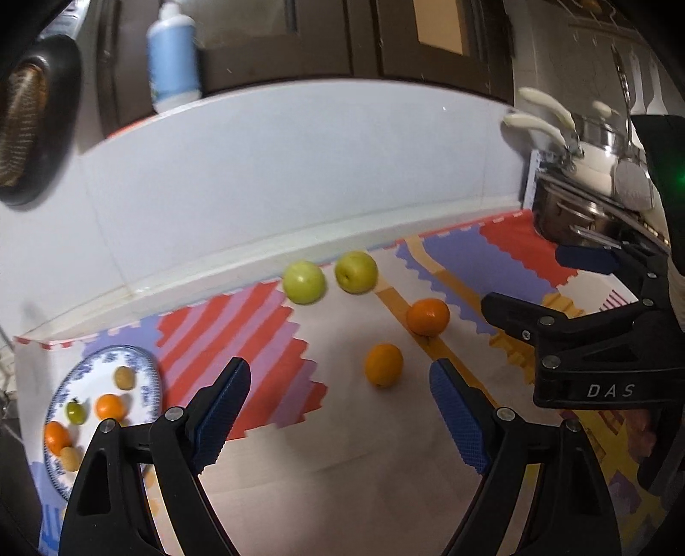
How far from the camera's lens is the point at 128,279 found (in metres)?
0.265

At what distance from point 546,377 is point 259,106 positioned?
31.6 centimetres

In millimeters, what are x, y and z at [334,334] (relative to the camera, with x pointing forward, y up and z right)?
(263, -44, -5)

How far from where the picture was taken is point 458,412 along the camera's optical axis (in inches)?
3.14

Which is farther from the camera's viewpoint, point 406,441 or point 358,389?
point 358,389

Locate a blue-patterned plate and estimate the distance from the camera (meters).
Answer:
(145, 368), 0.218 meters

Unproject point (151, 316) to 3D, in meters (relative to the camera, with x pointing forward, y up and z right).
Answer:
(0.287, -0.035, -0.252)

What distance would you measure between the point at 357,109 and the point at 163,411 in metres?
0.389

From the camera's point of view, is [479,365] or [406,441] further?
[479,365]

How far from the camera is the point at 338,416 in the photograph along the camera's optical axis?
0.192 meters

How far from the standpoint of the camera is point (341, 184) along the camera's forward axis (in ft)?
1.028

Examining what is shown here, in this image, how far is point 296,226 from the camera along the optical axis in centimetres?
32.4

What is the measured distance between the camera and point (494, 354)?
22.1 centimetres

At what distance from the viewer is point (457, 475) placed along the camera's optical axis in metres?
0.140

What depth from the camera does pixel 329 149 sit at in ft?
0.919

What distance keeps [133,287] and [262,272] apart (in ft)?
0.606

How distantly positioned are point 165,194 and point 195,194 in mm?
36

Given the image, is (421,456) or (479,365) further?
(479,365)
